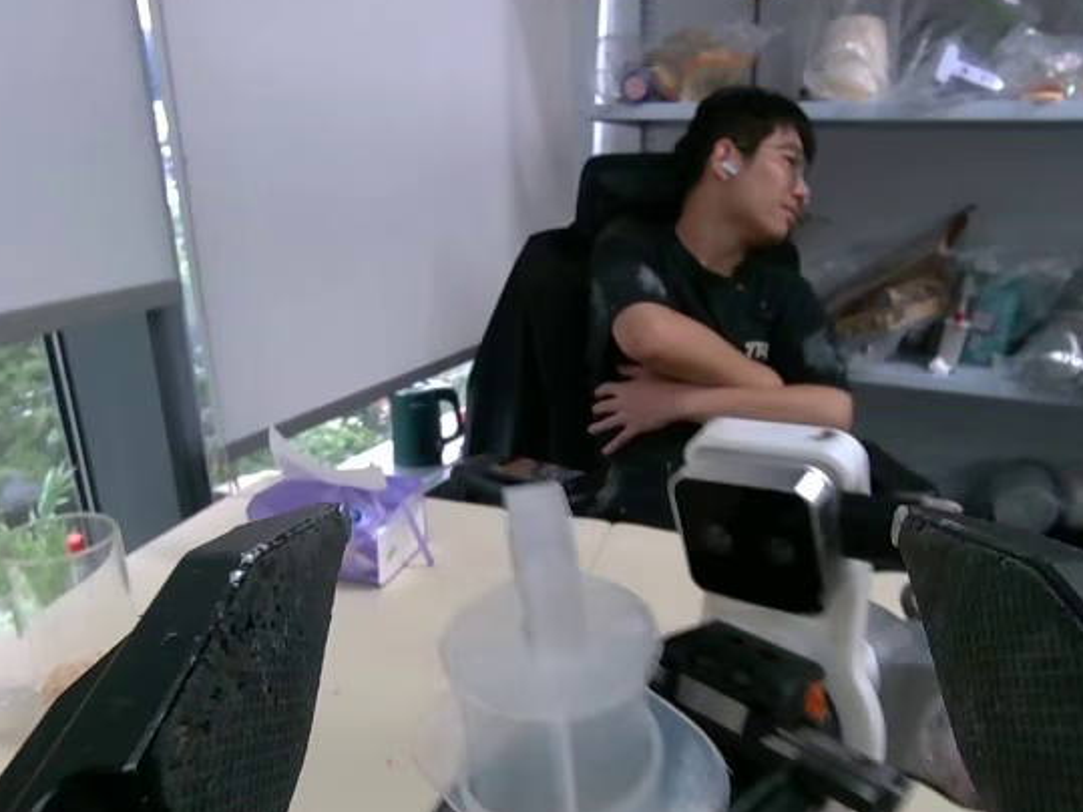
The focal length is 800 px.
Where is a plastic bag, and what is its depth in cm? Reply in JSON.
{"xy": [852, 67], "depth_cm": 126.8}
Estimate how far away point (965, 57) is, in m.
1.230
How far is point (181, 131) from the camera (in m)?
0.880
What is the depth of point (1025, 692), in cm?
7.6
